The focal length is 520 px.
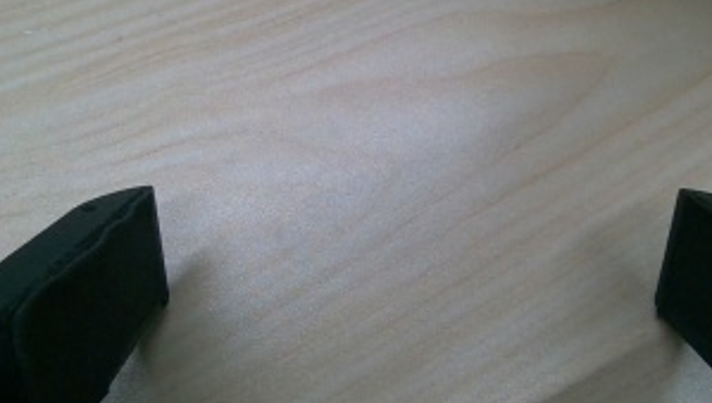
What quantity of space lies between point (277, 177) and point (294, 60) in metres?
0.03

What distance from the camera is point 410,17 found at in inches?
4.90

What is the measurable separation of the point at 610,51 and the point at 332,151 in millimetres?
71

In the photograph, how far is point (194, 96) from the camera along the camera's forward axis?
116mm

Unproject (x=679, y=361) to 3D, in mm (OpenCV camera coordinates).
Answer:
(58, 28, 92)

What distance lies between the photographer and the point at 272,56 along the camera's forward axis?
0.12m

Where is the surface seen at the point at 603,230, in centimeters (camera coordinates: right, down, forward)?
(4.9, 0.6, 10.2)

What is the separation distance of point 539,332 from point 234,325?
56 millimetres

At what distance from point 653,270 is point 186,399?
0.09 metres

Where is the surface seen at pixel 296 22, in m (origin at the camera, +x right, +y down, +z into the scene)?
(-0.014, -0.044, 0.124)

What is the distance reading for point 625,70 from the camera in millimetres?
118

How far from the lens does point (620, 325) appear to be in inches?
3.72

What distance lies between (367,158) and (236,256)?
1.31 inches

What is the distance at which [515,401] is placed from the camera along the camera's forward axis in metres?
0.09

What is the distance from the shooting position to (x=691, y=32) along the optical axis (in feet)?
0.40

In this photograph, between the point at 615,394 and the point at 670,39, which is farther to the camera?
the point at 670,39

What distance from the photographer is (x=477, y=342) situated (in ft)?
0.31

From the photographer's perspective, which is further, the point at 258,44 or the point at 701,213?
the point at 258,44

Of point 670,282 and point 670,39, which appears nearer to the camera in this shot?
point 670,282

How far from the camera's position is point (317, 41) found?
0.12 meters

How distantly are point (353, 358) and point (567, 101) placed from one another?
0.239 ft
